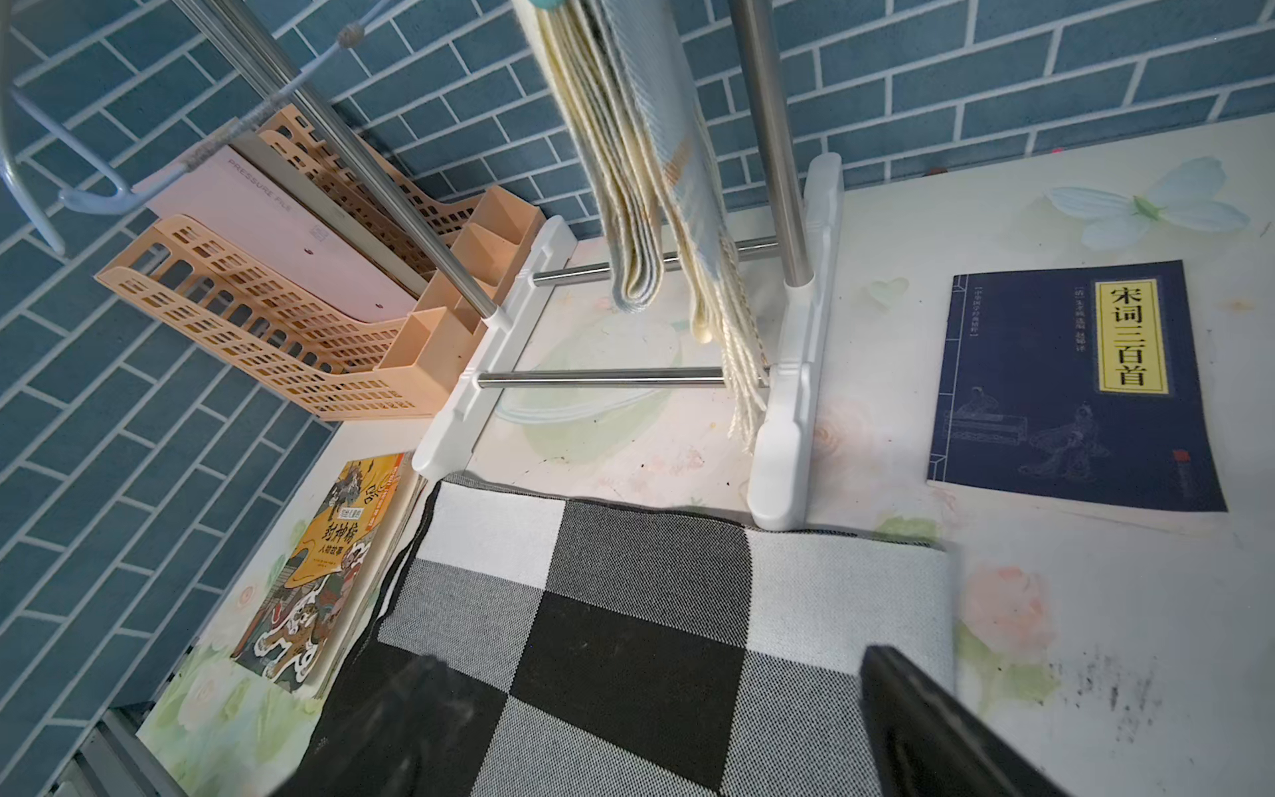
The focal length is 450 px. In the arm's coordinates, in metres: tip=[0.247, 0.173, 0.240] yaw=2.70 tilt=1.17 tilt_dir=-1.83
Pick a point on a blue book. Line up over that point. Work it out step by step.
Blue book: at (1069, 416)
Going straight down, the gripper lands at: (798, 748)
Offset right in the picture ≈ 0.204 m
Offset up in the picture ≈ 0.164 m
Picture right, in the arm's axes = (cos(yaw), sin(yaw)) = (cos(2.70), sin(2.70)) = (-0.904, 0.427)
Picture up, in the arm's axes = (-sin(yaw), cos(yaw)) = (-0.427, -0.904)
Move = offset right * picture right + offset up * picture up = 0.204 * (-0.904, 0.427) + 0.164 * (-0.427, -0.904) = (-0.254, -0.061) m
New position = tip + move = (0.247, 0.173) + (-0.254, -0.061) = (-0.007, 0.112) m
Length of the move = sqrt((-0.254)^2 + (-0.061)^2) = 0.261 m
Lined up already (within 0.02 m)? 0.261 >= 0.02, so no
